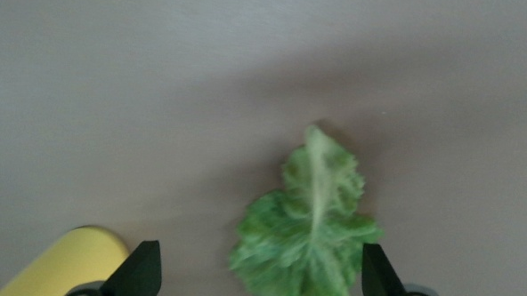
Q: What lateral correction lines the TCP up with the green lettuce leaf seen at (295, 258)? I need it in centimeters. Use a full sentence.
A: For the fingers to line up with the green lettuce leaf, the hand should shift 1.9 centimetres to the right.
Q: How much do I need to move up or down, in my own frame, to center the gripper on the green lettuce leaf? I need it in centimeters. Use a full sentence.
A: In the eye-in-hand camera, the up/down gap between the gripper's aim and the green lettuce leaf is 6.0 centimetres down.
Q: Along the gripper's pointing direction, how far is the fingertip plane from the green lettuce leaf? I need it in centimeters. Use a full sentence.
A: Counting only the direction the gripper points, the green lettuce leaf is ahead of the jaw tips by 10.8 centimetres.
